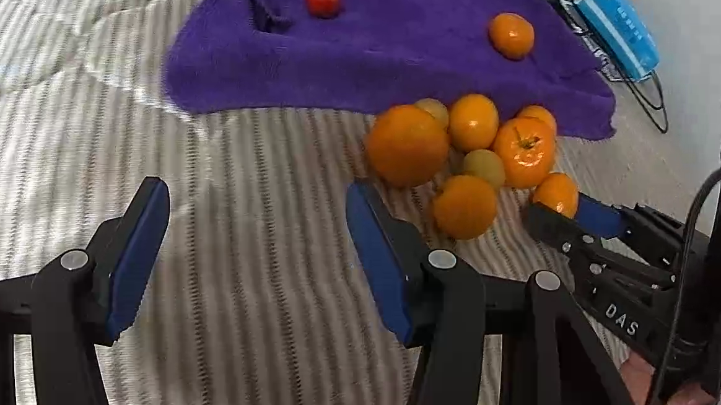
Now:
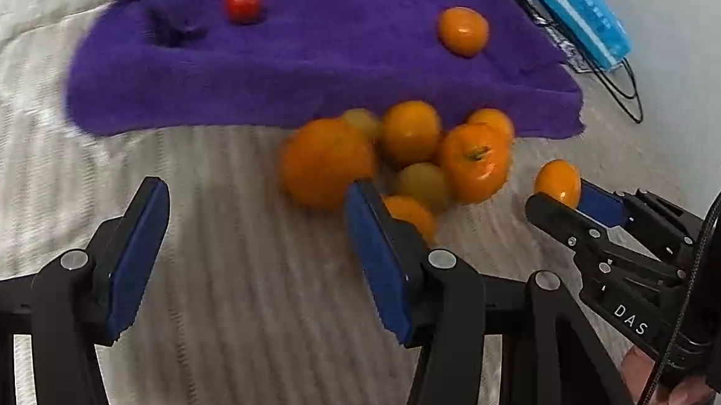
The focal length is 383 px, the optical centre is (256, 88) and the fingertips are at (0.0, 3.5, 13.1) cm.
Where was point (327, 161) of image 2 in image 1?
[408, 142]
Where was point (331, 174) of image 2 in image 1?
[411, 154]
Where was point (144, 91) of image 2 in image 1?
[242, 73]
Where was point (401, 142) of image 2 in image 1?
[466, 129]
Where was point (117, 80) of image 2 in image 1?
[220, 60]
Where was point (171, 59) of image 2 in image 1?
[267, 44]
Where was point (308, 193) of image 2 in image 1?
[392, 172]
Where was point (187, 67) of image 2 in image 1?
[281, 53]
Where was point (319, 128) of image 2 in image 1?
[398, 113]
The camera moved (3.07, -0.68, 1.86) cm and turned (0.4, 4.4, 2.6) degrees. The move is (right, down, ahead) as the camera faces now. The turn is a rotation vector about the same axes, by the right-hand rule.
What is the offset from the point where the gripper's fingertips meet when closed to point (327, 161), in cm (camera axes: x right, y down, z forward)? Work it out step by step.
Match in image 1: (408, 142)
Lens distortion: too large to triangulate
Estimated depth: about 15.1 cm
Right of the camera: about 2.9 cm
Down from the camera: about 3.0 cm
Offset = (right, down, depth) - fingertips = (2.9, 3.0, 15.1) - (0.0, 3.5, 13.1) = (2.9, -0.5, 2.0) cm
Would closing now pinch that exact spot? no
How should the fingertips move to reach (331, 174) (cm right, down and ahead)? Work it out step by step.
Match in image 1: (411, 154)
Lens distortion: too large to triangulate
Estimated depth: about 15.0 cm
Right of the camera = (x - centre x) * depth / focal length = (331 - 256) * 15.0 / 383 = 2.9 cm
Down from the camera = (y - centre y) * depth / focal length = (174 - 88) * 15.0 / 383 = 3.4 cm
Offset = (right, down, depth) - fingertips = (2.9, 3.4, 15.0) - (0.0, 3.5, 13.1) = (2.9, -0.1, 1.9) cm
Would closing now pinch that exact spot? no
